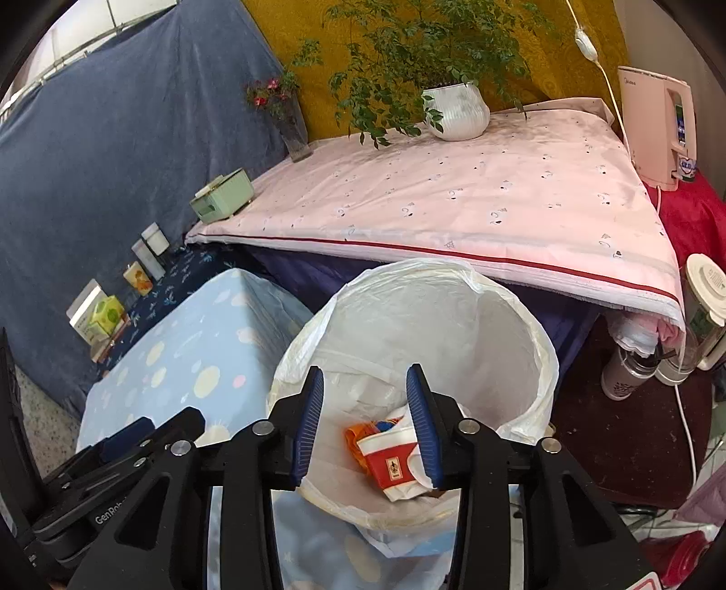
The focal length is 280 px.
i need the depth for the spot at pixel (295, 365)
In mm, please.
275 millimeters
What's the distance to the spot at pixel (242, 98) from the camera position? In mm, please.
912 millimeters
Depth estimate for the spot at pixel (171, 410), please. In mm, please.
311 millimeters
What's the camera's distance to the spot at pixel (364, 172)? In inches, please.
22.6 inches
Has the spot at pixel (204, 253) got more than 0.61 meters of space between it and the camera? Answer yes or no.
Yes
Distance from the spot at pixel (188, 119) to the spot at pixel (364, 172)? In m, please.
0.914 meters
